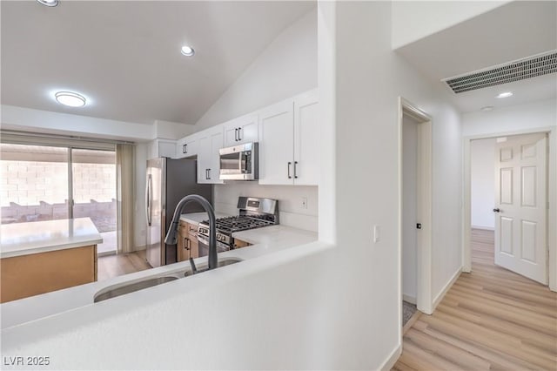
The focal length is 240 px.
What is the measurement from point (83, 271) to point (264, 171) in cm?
176

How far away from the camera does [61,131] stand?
3.92 m

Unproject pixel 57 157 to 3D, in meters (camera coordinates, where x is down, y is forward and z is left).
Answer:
(-0.50, 4.28, 3.93)

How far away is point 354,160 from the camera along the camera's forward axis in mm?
1561

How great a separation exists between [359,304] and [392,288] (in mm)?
534

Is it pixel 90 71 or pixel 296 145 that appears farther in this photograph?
pixel 90 71

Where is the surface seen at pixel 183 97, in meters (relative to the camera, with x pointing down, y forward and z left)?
(-1.41, 3.86, 1.52)

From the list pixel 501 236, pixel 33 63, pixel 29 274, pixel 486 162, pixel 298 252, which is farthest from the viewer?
pixel 486 162

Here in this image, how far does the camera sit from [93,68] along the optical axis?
3.02 metres

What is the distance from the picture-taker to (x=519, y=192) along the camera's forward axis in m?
3.55

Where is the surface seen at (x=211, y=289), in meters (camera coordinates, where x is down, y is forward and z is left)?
(0.38, 0.88, 0.25)

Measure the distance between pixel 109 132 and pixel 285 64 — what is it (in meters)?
3.31

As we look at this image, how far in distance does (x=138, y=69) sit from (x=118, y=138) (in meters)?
1.74

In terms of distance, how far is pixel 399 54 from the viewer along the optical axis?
2.02 meters

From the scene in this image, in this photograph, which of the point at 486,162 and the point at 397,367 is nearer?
the point at 397,367

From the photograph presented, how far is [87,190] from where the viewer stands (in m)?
4.60

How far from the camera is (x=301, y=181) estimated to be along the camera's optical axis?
2166 mm

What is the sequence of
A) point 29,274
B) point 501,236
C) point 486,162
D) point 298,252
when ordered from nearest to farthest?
point 298,252, point 29,274, point 501,236, point 486,162

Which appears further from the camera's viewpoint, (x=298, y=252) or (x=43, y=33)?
(x=43, y=33)

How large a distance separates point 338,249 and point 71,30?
3.42 metres

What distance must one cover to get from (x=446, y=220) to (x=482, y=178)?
4968mm

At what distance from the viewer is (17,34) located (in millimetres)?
2484

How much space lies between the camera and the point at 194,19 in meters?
2.62
